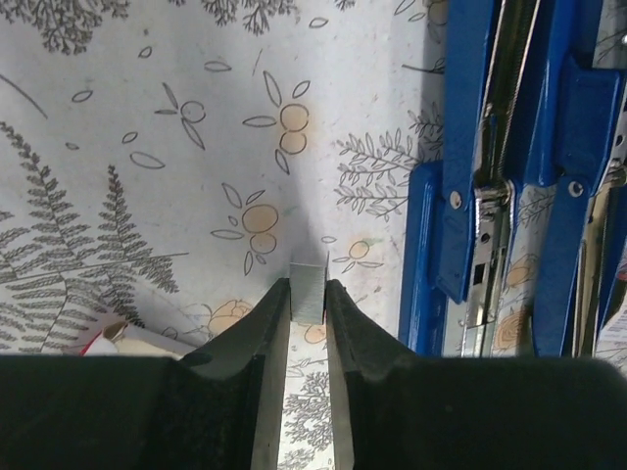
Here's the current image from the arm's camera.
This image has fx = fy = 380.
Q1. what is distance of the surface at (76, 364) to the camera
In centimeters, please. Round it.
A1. 3 cm

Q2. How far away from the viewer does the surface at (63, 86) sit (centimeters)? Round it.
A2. 10 cm

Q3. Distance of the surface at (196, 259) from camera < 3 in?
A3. no

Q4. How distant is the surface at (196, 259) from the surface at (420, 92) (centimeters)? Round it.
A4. 10 cm

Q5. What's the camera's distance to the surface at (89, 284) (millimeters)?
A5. 129 mm

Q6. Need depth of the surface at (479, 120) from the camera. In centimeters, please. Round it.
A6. 12 cm

